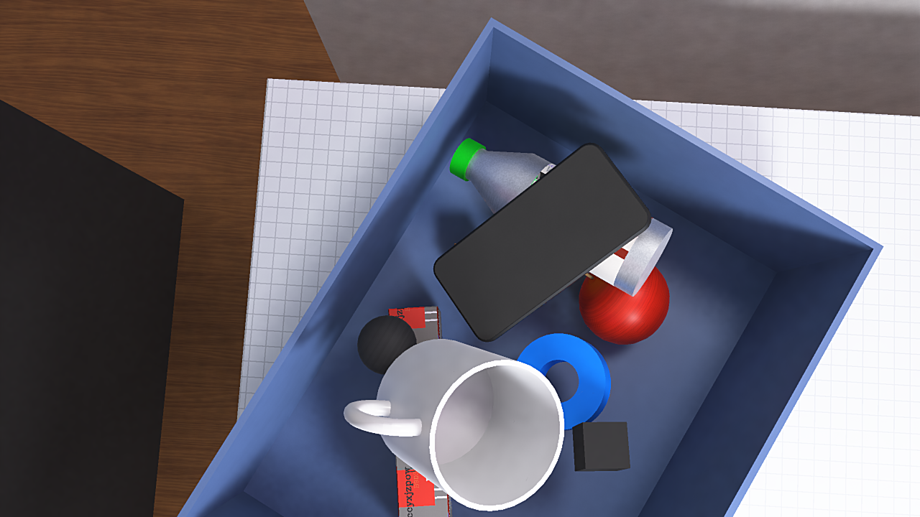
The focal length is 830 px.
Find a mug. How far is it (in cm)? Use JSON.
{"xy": [475, 426], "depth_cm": 58.9}
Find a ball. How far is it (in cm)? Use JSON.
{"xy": [384, 342], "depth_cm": 56.3}
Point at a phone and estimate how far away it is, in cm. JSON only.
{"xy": [541, 242], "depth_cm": 57.2}
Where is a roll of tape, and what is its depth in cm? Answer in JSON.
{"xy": [586, 368], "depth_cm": 61.1}
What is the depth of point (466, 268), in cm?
59.1
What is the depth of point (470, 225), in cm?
71.3
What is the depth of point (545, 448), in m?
0.524
